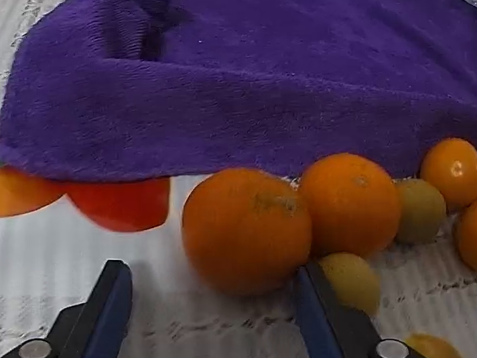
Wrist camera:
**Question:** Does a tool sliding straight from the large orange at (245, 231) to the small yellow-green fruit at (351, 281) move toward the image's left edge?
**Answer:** No

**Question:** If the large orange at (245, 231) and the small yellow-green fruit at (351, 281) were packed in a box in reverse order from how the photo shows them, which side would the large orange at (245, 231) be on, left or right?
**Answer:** Right

